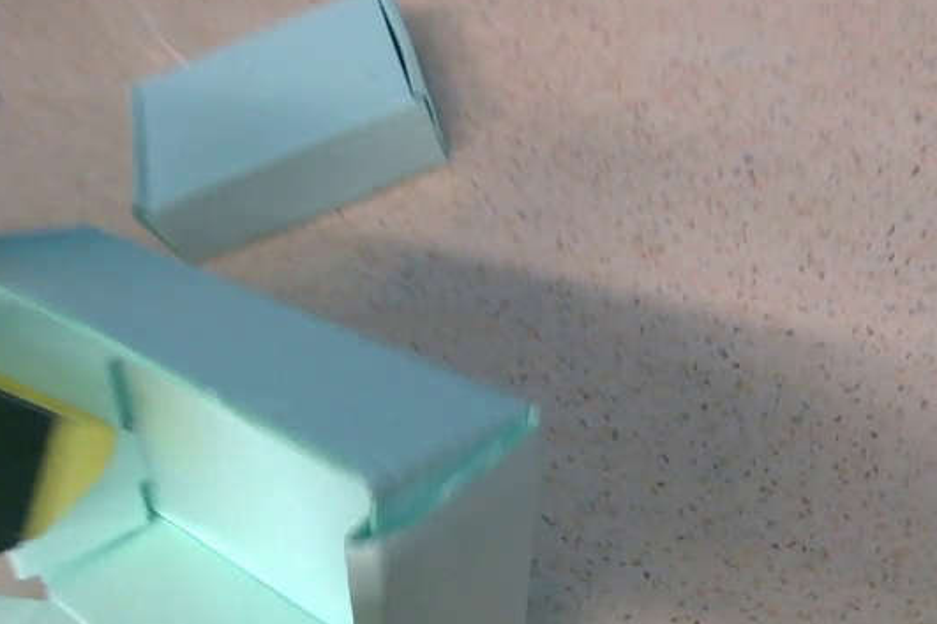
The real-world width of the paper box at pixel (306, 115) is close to 15.3 cm.
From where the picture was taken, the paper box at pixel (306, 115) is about 33.7 cm away.
